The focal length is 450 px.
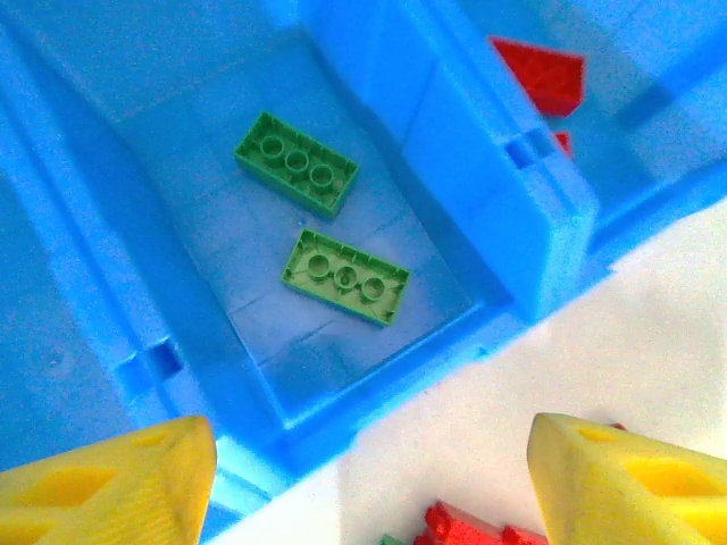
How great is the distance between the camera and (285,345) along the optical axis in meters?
0.25

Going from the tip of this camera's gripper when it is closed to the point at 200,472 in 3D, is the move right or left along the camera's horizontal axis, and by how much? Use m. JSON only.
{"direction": "left", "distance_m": 0.034}

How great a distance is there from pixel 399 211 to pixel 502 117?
0.359ft

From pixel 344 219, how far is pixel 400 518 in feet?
0.56

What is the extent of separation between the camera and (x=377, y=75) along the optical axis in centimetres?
22.3

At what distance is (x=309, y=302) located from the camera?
255 mm

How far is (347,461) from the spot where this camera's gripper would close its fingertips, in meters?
0.17

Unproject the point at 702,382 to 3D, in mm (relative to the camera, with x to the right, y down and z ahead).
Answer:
(209, 68, 273)

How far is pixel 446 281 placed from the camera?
26.5 centimetres

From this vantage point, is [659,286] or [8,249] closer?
[8,249]

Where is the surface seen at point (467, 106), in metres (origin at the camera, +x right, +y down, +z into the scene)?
(0.039, -0.063, 0.169)

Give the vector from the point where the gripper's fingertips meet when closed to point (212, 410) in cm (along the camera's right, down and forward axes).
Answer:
(-4.9, 0.9, 4.6)

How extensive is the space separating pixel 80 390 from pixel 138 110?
0.16m

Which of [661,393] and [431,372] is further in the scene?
[661,393]

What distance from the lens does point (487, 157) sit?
0.17m

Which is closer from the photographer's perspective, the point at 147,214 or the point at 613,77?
the point at 147,214

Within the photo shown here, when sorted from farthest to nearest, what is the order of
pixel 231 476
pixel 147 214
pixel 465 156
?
pixel 147 214 → pixel 465 156 → pixel 231 476

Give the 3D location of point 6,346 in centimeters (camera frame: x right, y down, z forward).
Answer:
(-19.3, 4.0, 23.8)

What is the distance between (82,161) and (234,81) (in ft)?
0.46

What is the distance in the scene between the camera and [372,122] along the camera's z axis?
0.851 feet

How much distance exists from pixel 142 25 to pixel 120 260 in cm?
13.5

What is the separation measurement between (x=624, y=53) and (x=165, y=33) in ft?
0.85

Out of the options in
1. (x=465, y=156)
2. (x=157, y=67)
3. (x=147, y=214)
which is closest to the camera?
(x=465, y=156)

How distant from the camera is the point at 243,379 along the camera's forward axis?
0.21 meters

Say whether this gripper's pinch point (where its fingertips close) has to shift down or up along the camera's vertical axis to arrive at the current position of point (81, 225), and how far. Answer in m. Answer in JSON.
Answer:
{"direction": "up", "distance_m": 0.050}

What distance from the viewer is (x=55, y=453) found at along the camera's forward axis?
0.760 feet

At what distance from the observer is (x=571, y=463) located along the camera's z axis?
7.5cm
